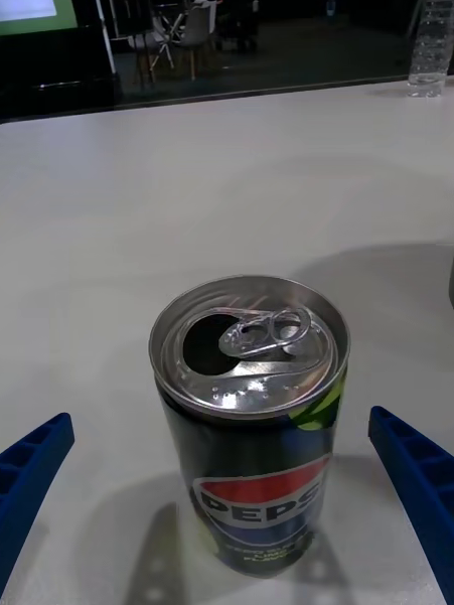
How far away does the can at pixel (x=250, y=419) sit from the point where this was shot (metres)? 0.087 m.
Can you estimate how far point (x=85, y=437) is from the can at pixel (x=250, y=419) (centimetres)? Approximately 14.6 cm.
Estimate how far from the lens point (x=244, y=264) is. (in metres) The depth is 0.316 m.
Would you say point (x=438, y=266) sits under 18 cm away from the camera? no
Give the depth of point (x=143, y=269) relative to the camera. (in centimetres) Around 32.2 cm.
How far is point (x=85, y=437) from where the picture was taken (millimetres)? The camera is 202 mm from point (x=85, y=437).
